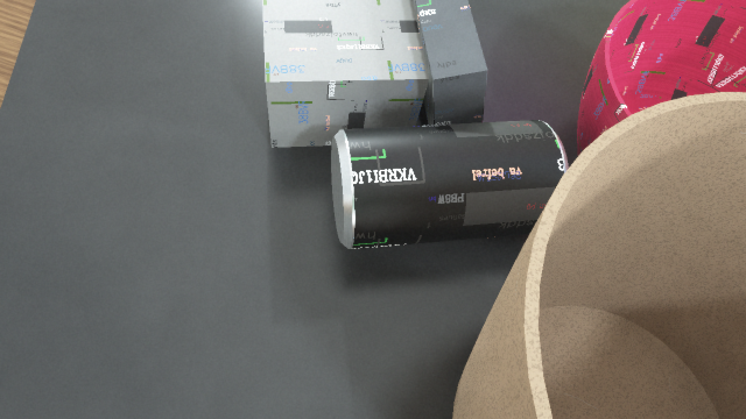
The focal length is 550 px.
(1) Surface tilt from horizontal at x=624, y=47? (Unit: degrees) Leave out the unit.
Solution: 76
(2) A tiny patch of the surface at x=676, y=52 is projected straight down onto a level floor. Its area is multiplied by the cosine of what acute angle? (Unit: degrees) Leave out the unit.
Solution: 73
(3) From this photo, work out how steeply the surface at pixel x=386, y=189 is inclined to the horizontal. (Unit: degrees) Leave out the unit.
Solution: 32
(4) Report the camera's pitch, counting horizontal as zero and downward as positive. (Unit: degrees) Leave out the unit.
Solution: 61
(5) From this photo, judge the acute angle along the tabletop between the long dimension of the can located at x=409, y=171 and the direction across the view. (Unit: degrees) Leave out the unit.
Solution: 8
